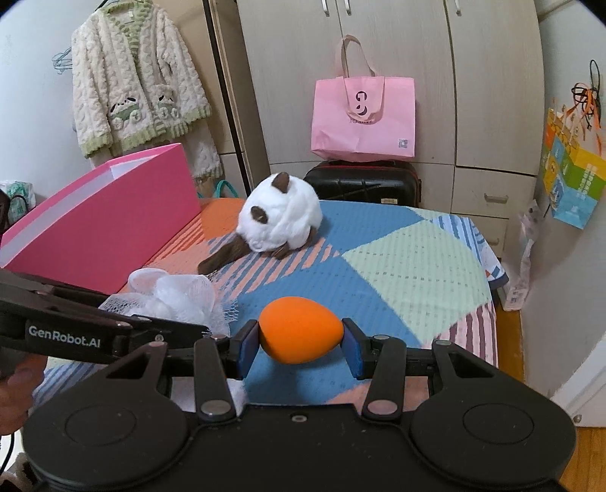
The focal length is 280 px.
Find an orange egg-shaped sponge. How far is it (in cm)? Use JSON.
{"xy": [299, 330], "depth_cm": 13.1}
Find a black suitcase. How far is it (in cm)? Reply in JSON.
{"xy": [379, 181], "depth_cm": 74.3}
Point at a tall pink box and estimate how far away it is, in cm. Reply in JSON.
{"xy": [106, 224], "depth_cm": 24.5}
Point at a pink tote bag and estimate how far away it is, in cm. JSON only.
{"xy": [363, 120], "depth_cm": 72.9}
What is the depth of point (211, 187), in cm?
120.0
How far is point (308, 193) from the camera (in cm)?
26.0
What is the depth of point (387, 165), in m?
0.793
